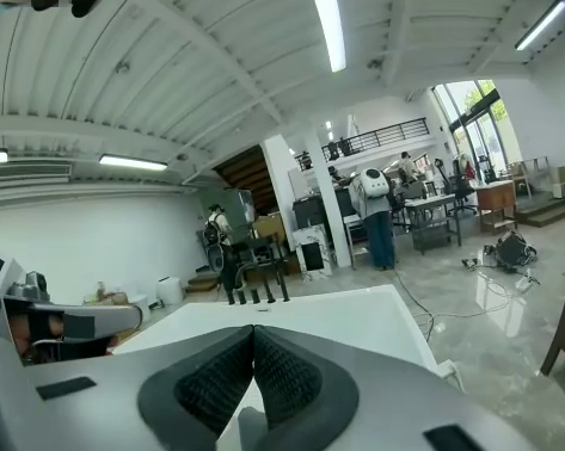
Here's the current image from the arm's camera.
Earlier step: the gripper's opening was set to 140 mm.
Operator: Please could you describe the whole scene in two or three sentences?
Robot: This is a spacious indoor room with white walls, a ribbed white ceiling with strip lights, and a shiny grey floor. A grey gripper fills the foreground above a white surface, while people, desks and equipment can be seen farther back. There is a railed upper level and tall windows towards the right.
Operator: Does the camera see the point located at <339, 309> from a shorter distance than the spot at pixel <120, 266>? Return a boolean.
Robot: true
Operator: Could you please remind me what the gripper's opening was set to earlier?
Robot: 140 mm
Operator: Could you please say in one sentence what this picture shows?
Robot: A gripper with dark, textured fingertips is held over a white surface in a large, bright workshop where several people are standing in the background.
Operator: Between the spot at pixel <233, 321> and the spot at pixel <257, 92>, which is nearer the lens?
Robot: the spot at pixel <233, 321>
Operator: Please report the distance between the lens and the spot at pixel <166, 223>.
Robot: roughly 390cm
Operator: How distant is the point located at <339, 309> from the spot at pixel <120, 266>?
Robot: roughly 385cm
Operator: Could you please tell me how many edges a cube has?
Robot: 12 edges
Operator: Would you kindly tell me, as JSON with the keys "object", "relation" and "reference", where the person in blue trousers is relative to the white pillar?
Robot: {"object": "person in blue trousers", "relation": "next to", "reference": "white pillar"}
